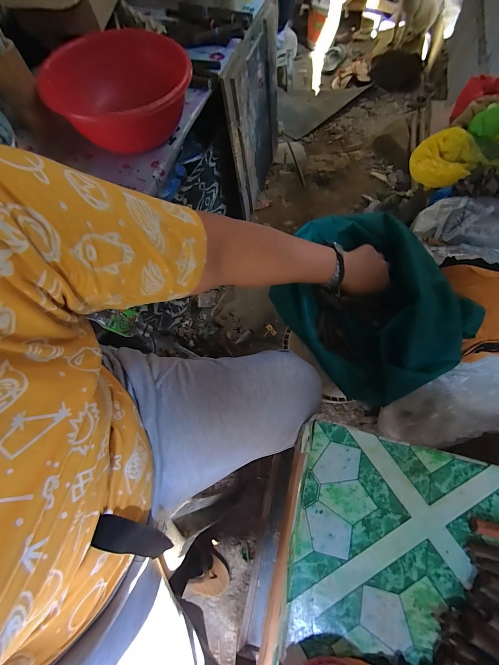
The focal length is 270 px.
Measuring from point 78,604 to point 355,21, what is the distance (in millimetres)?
2700

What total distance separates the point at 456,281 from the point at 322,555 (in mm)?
482

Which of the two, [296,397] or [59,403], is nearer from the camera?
[59,403]

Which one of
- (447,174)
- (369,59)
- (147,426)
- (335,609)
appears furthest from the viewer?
(369,59)

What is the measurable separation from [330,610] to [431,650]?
0.097 metres

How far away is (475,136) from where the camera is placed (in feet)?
1.923

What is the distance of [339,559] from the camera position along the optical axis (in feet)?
0.892

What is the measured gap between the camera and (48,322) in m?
0.195

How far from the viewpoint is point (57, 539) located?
0.219m

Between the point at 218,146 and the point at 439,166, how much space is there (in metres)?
0.698

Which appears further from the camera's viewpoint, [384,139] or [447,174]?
[384,139]

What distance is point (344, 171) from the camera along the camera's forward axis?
45.05 inches

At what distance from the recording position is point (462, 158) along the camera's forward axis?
1.988ft

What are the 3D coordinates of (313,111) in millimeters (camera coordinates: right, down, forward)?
(341, -1170, 1493)

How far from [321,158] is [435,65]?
93.9 centimetres

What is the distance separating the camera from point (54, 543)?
0.218 m

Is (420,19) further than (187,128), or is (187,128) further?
(420,19)

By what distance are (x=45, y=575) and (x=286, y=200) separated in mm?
1256

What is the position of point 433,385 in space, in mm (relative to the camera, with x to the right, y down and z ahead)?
(323, 95, 475)

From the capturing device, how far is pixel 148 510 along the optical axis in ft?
1.142

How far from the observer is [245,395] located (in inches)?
15.49

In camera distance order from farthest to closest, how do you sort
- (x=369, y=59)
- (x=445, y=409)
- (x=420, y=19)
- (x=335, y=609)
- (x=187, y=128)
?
1. (x=369, y=59)
2. (x=420, y=19)
3. (x=187, y=128)
4. (x=445, y=409)
5. (x=335, y=609)

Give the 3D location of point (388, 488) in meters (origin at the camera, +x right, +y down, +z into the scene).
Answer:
(0.152, 0.172, 0.293)
